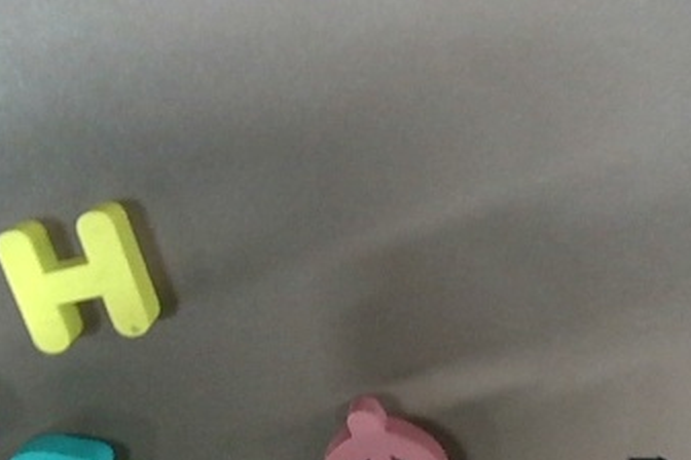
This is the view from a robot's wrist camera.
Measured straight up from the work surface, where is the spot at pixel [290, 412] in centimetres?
0.0 centimeters
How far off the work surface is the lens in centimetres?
17.6 centimeters
